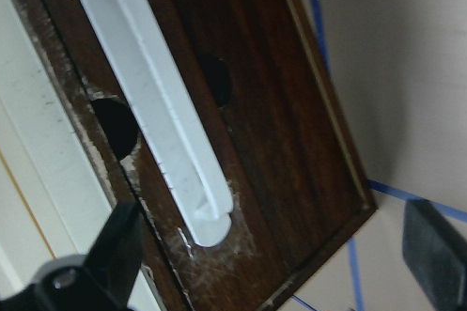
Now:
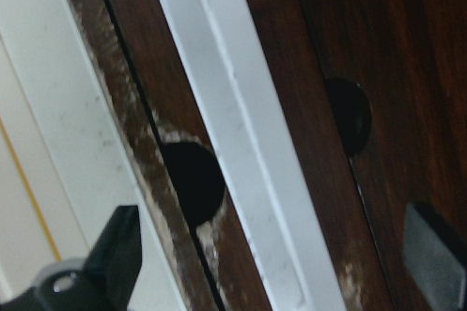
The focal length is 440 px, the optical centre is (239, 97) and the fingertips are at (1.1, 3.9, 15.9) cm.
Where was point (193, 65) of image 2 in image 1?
[109, 44]
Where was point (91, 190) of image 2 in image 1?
[40, 137]
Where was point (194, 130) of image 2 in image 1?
[113, 90]
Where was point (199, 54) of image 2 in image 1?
[112, 36]
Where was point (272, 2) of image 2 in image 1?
[157, 4]
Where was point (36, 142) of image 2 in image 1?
out of view
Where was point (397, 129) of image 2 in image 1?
[249, 88]
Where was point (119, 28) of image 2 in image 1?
[54, 20]
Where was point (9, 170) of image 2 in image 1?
out of view
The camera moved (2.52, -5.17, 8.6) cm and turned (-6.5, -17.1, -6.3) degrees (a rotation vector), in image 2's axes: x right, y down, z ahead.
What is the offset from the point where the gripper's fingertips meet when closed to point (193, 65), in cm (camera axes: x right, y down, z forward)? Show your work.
Match in image 1: (109, 44)
Lens distortion: small
Corrected for the turn = (109, 44) rotated by (6.5, 17.1, 6.3) degrees = (252, -11)
Parallax in y = -11 - 65 = -76 px
Pixels from centre = -11 - 97 = -108 px
Depth = (focal length × move down - pixels from centre × move ahead) / parallax = (440 × (-5.17) - (-108) × 8.6) / (-76) = (-2274.8 - (-928.8)) / (-76) = -1346 / (-76) = 17.7 cm
Right of the camera = (x - centre x) × depth / focal length = (193 - 239) × 17.7 / 440 = -1.9 cm
Down from the camera = (y - centre y) × depth / focal length = (65 - 97) × 17.7 / 440 = -1.3 cm
From the fingertips = (right, down, depth) - fingertips = (-1.9, -1.3, 17.7) - (1.1, 3.9, 15.9) = (-3.0, -5.2, 1.8) cm
Would the fingertips close on that exact spot? no
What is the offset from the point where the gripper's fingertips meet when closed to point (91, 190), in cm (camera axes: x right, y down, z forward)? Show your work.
Match in image 1: (40, 137)
Lens distortion: small
Corrected for the turn = (40, 137) rotated by (6.5, 17.1, 6.3) degrees = (183, 72)
Parallax in y = 72 - 190 = -118 px
Pixels from centre = 72 - 97 = -25 px
Depth = (focal length × move down - pixels from centre × move ahead) / parallax = (440 × (-5.17) - (-25) × 8.6) / (-118) = (-2274.8 - (-215)) / (-118) = -2059.8 / (-118) = 17.5 cm
Right of the camera = (x - centre x) × depth / focal length = (91 - 239) × 17.5 / 440 = -5.9 cm
Down from the camera = (y - centre y) × depth / focal length = (190 - 97) × 17.5 / 440 = 3.7 cm
From the fingertips = (right, down, depth) - fingertips = (-5.9, 3.7, 17.5) - (1.1, 3.9, 15.9) = (-7.0, -0.2, 1.6) cm
Would the fingertips close on that exact spot? no
